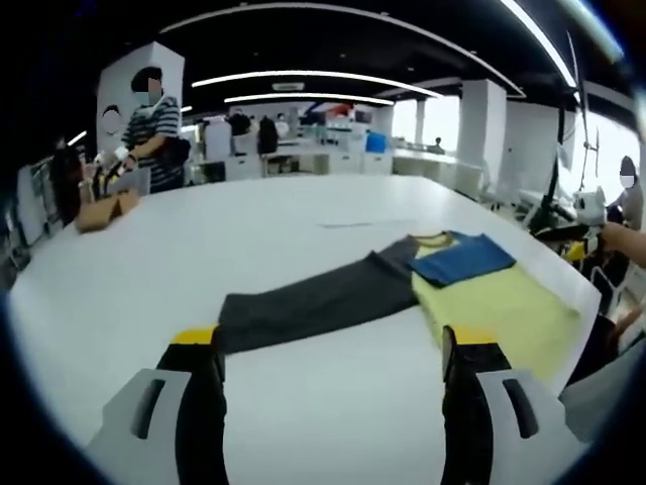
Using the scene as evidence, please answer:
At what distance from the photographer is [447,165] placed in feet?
8.60

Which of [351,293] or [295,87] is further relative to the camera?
[295,87]

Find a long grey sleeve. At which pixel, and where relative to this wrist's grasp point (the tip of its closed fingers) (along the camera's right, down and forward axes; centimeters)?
(323,298), offset (-1.0, 3.9, 18.8)

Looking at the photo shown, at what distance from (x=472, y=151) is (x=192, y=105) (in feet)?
22.66

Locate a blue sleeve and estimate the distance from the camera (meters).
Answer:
[464, 258], 0.399 meters

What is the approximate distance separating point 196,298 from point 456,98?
5678 millimetres

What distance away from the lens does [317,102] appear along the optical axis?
5.33 metres

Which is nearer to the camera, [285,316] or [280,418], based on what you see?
[280,418]

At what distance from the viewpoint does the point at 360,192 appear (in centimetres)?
82.5

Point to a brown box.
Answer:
[101,212]

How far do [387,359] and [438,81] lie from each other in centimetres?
542.2

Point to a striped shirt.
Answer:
[151,111]

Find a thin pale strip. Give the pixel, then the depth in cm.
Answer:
(363, 222), 56.9 cm

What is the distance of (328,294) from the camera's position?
0.32 meters

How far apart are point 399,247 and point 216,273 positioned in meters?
0.38

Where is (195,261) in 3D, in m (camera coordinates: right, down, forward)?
(-0.297, 0.049, 0.396)

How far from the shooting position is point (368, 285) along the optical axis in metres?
0.34

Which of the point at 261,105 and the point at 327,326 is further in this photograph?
the point at 261,105

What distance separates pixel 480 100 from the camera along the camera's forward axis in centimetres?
263.5

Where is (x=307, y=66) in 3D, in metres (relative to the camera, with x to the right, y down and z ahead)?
(-0.557, -3.890, 3.674)

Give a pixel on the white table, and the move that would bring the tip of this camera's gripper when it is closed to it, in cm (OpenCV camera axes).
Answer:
(202, 253), offset (-29.2, -1.8, 29.9)

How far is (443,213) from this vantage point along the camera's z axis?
66.1 centimetres

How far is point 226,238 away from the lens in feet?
1.58
